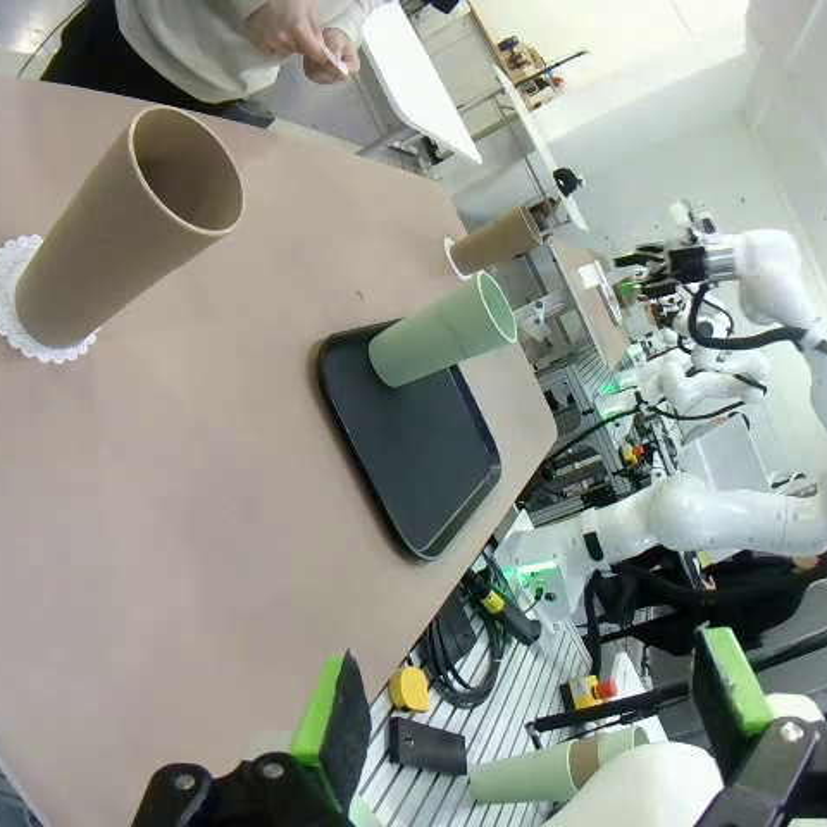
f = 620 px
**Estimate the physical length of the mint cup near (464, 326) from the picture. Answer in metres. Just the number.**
0.170

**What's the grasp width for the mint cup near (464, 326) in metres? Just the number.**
0.068

